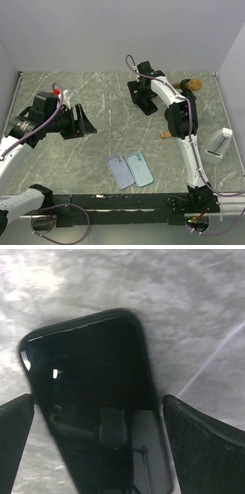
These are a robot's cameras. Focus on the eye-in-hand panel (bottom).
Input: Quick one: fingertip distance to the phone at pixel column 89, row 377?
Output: 17 millimetres
